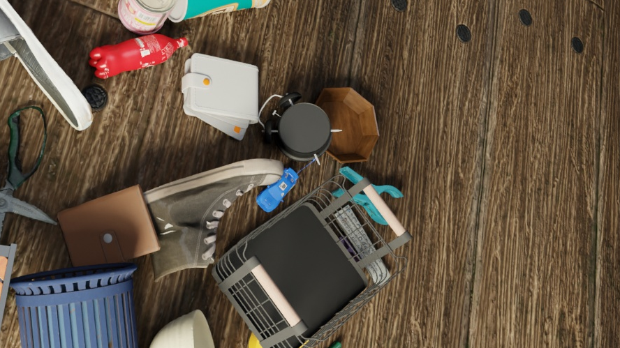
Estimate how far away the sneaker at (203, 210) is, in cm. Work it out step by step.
Edge pixels: (149, 209), (284, 168)
True span across the line of sight ≈ 19.2 cm
Span in the image = sqrt((284 - 149)^2 + (209 - 168)^2) = 141 px
Focal length ≈ 640 px
Distance from the camera = focal length * true span / span in the image = 640 * 19.2 / 141 = 87.1 cm
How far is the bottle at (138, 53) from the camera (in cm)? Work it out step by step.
Edge pixels: (90, 65), (187, 39)
True span across the line of sight ≈ 14.0 cm
Span in the image = sqrt((187 - 90)^2 + (65 - 39)^2) = 100 px
Distance from the camera = focal length * true span / span in the image = 640 * 14.0 / 100 = 89.6 cm
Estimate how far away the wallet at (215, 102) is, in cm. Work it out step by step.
Edge pixels: (234, 60), (234, 138)
True span across the line of sight ≈ 11.5 cm
Span in the image = 138 - 60 = 78 px
Distance from the camera = focal length * true span / span in the image = 640 * 11.5 / 78 = 94.4 cm
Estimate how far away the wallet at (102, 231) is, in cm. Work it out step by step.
Edge pixels: (66, 245), (150, 216)
True span across the line of sight ≈ 11.2 cm
Span in the image = sqrt((150 - 66)^2 + (245 - 216)^2) = 89 px
Distance from the camera = focal length * true span / span in the image = 640 * 11.2 / 89 = 80.5 cm
